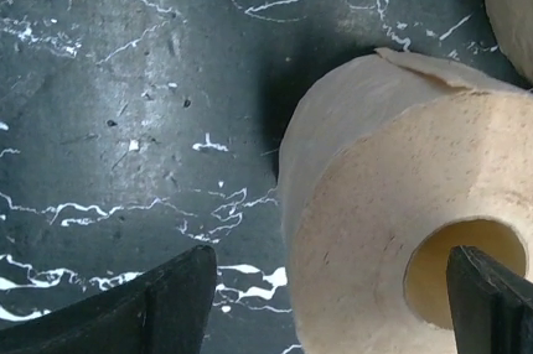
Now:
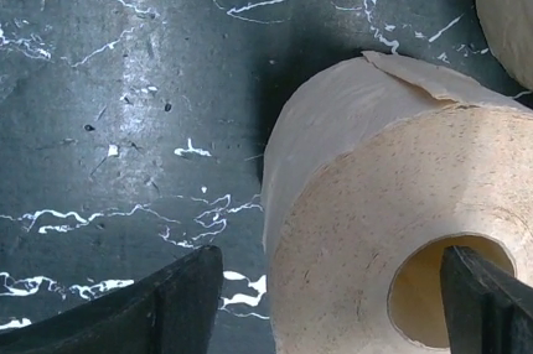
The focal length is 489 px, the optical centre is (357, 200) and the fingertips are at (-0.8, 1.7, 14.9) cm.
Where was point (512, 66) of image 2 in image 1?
[521, 62]
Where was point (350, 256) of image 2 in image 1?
[367, 237]
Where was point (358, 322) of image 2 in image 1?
[375, 303]
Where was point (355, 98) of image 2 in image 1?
[371, 88]
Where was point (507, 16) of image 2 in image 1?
[516, 13]
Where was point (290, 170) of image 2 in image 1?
[310, 156]
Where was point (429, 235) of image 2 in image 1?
[444, 218]
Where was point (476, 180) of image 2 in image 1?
[489, 164]
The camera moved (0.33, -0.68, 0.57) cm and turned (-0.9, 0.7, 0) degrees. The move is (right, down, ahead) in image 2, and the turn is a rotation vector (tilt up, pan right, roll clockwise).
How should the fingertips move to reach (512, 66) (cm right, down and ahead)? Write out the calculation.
In image 1: (521, 62)
Lens distortion: small
Without the rotation = (521, 62) rotated by (0.9, -0.7, 0) degrees = (515, 54)
Shift in y = 54 - 66 = -12 px
Pixels from centre = 54 - 200 = -146 px
Depth = (focal length × move down - pixels from centre × move ahead) / shift = (489 × (-0.68) - (-146) × 0.57) / (-12) = (-332.52 - (-83.22)) / (-12) = -249.3 / (-12) = 20.8 cm
Right of the camera = (x - centre x) × depth / focal length = (512 - 357) × 20.8 / 489 = 6.6 cm
Down from the camera = (y - centre y) × depth / focal length = (66 - 200) × 20.8 / 489 = -5.7 cm
From the fingertips = (right, down, depth) - fingertips = (6.6, -5.7, 20.8) - (-0.8, 1.7, 14.9) = (7.4, -7.4, 5.9) cm
Is that point where the fingertips would close? no
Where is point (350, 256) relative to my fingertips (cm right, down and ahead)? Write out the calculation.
In image 1: (367, 237)
Lens distortion: small
Without the rotation = (367, 237) rotated by (0.9, -0.7, 0) degrees = (361, 229)
Shift in y = 229 - 256 = -27 px
Pixels from centre = 229 - 200 = 29 px
Depth = (focal length × move down - pixels from centre × move ahead) / shift = (489 × (-0.68) - 29 × 0.57) / (-27) = (-332.52 - 16.53) / (-27) = -349.05 / (-27) = 12.9 cm
Right of the camera = (x - centre x) × depth / focal length = (350 - 357) × 12.9 / 489 = -0.2 cm
Down from the camera = (y - centre y) × depth / focal length = (256 - 200) × 12.9 / 489 = 1.5 cm
From the fingertips = (right, down, depth) - fingertips = (-0.2, 1.5, 12.9) - (-0.8, 1.7, 14.9) = (0.6, -0.2, -2.0) cm
Is that point where the fingertips would close? maybe
